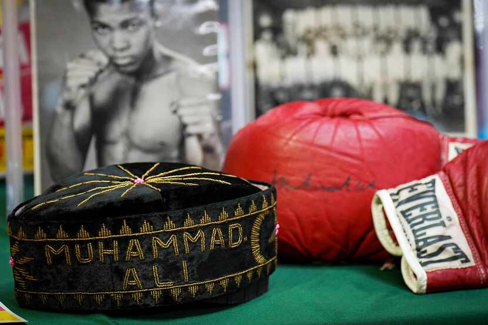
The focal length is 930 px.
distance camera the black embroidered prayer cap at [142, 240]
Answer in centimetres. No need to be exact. The black embroidered prayer cap at [142, 240] sits about 79 centimetres away.
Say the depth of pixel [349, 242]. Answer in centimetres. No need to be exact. 98 centimetres from the camera.
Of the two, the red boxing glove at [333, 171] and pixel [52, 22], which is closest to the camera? That would be the red boxing glove at [333, 171].
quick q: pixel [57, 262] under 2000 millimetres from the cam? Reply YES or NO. YES
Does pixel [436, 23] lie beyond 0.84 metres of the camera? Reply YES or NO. YES
